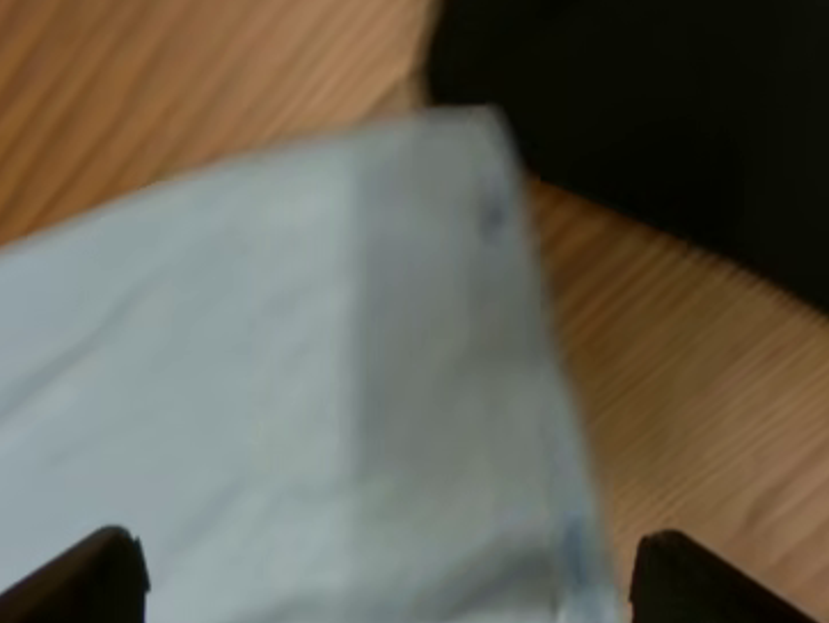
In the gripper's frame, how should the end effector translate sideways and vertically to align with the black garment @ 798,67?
9.9 centimeters right and 4.7 centimeters up.
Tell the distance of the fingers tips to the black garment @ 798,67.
About 15.9 centimeters.
